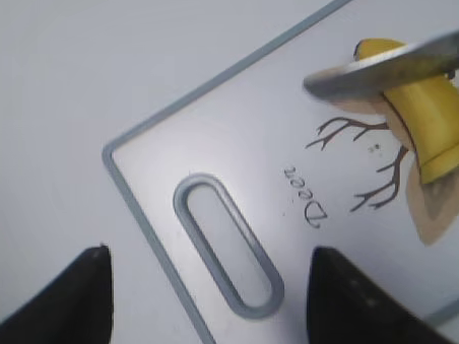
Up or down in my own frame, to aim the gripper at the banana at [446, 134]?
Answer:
Down.
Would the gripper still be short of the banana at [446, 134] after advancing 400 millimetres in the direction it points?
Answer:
No.
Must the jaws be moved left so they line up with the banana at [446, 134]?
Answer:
No.
